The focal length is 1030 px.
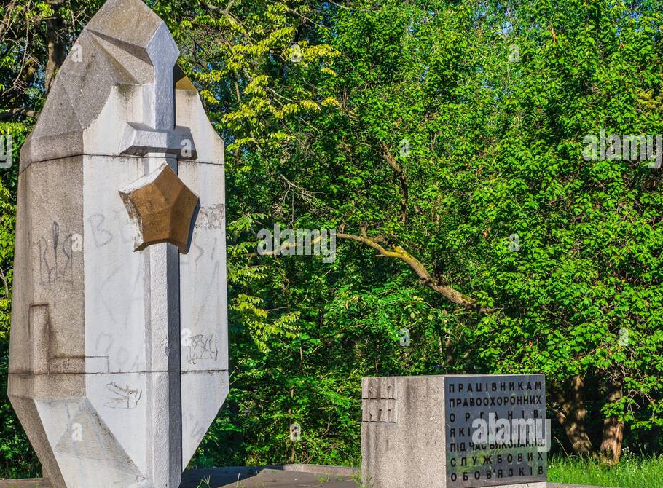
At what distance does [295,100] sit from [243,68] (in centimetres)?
132

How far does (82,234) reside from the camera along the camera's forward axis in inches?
411

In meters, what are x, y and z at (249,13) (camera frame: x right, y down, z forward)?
(-1.63, -4.56, 20.46)

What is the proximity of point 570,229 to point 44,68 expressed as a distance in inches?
407

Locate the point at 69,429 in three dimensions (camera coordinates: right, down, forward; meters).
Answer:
(-2.67, 1.89, 10.35)

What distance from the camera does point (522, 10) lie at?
28.7 m

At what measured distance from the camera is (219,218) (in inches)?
446

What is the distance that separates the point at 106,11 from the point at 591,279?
11.0 metres

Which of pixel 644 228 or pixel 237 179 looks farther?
pixel 237 179

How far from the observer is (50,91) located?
11289 mm

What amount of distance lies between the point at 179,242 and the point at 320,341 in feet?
47.1

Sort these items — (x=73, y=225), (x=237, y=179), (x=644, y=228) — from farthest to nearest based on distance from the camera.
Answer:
(x=237, y=179)
(x=644, y=228)
(x=73, y=225)

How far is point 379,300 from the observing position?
2290 centimetres

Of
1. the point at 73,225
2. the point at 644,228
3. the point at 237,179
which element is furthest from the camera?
the point at 237,179

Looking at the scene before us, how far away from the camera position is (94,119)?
10603mm

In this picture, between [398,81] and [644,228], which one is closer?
[644,228]

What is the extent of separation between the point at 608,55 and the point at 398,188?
5700mm

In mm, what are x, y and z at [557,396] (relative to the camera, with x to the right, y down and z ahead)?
(4988, 3369, 22758)

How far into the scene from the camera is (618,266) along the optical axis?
19.2 meters

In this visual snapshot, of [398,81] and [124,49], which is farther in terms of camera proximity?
[398,81]

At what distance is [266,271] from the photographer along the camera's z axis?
20040mm

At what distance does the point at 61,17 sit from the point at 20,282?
7.93 m

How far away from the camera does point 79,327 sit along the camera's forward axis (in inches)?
407
